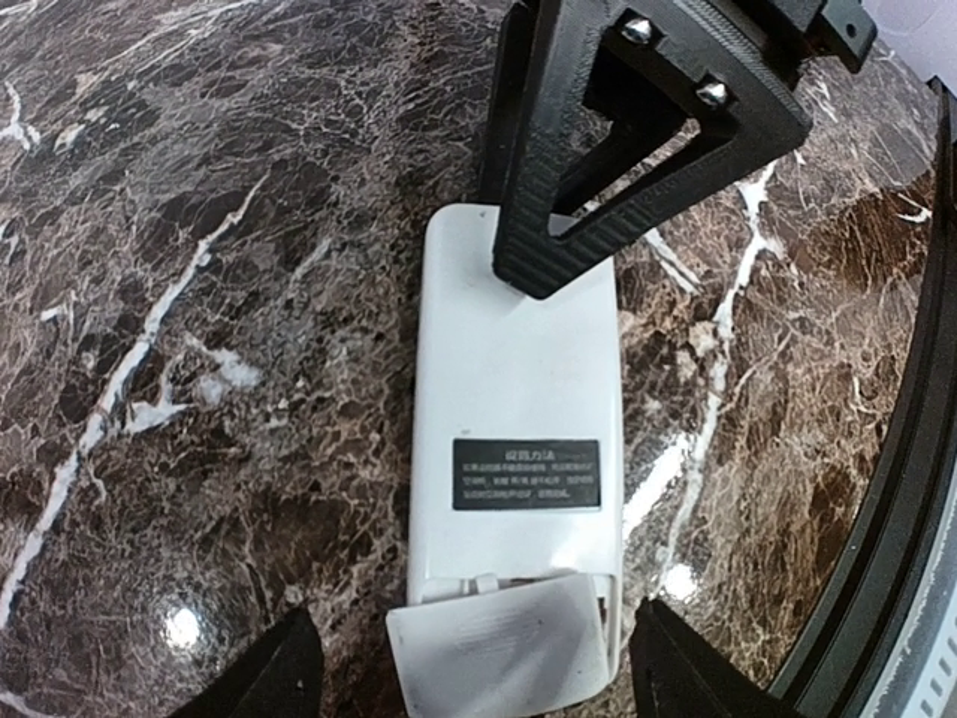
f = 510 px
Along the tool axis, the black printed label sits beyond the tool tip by 1.4 inches.
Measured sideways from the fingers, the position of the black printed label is 0.2 inches to the right.
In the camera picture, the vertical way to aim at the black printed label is up.
